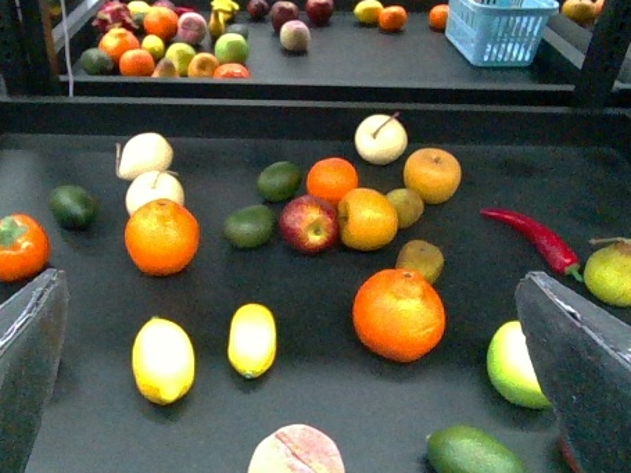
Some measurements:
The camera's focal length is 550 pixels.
> The peach near (296, 459) relative to the end effector axis, up/down, as seen from the wrist camera (inches)? No need to be exact. Number only. Use signs: + is down.
15
> To grab the peach near (296, 459), do I steer left or right?
right
> How far in the gripper's pointing direction does the peach near (296, 459) lie beyond the fingertips (inches)? No need to be exact. Number only.
8
